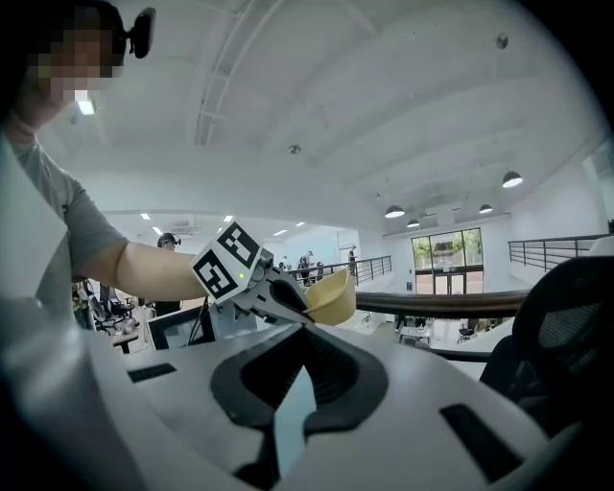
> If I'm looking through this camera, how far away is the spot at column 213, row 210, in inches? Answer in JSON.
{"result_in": 82.9}
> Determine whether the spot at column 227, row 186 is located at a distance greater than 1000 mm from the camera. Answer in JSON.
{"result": true}
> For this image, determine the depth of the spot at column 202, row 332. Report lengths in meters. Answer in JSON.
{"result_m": 0.633}
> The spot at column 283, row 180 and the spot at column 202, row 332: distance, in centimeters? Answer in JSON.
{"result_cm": 306.9}
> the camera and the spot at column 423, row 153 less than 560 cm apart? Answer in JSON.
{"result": true}
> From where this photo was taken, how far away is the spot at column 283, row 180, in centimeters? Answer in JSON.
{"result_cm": 297.3}
